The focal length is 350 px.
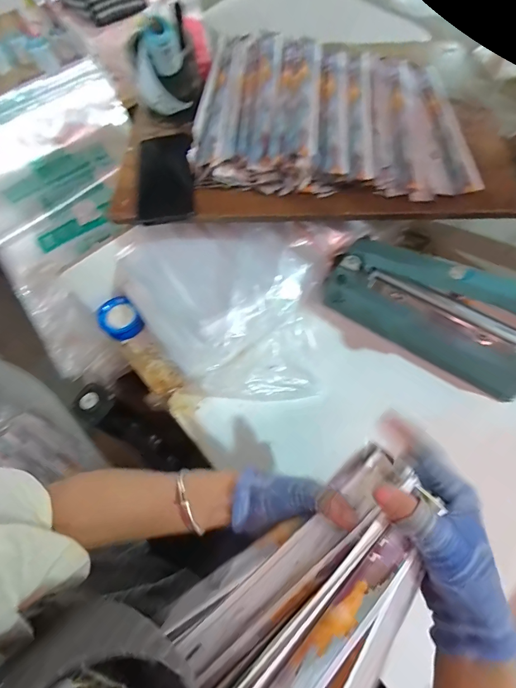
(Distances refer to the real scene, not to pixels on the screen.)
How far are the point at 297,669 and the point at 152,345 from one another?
0.44m

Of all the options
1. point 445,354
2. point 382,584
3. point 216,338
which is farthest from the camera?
point 445,354

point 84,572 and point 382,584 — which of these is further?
point 84,572

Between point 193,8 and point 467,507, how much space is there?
780 mm

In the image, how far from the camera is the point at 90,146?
0.89 m

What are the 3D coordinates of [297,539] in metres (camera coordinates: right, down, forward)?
(0.031, 0.153, 0.276)

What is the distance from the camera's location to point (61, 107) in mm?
817

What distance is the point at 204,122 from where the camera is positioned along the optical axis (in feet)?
1.66

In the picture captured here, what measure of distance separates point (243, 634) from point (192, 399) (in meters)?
0.31

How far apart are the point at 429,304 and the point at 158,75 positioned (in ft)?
1.60

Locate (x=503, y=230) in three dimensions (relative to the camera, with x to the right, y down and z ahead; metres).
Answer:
(0.338, -0.156, 0.486)

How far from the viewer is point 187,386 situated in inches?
20.74

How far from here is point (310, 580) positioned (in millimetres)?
246

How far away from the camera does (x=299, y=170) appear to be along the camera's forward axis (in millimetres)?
460

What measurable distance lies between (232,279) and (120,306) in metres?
0.20

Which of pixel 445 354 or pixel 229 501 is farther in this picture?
pixel 445 354

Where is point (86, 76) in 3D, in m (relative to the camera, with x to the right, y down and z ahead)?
(-0.411, -0.642, 0.847)

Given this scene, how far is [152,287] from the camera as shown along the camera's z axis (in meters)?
0.55

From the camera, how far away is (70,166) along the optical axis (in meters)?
0.87

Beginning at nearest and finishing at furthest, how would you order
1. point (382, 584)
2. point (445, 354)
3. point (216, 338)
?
point (382, 584), point (216, 338), point (445, 354)

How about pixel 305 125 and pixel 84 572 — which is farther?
pixel 305 125

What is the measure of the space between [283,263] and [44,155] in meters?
0.69

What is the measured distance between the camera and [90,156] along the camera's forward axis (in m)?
0.89
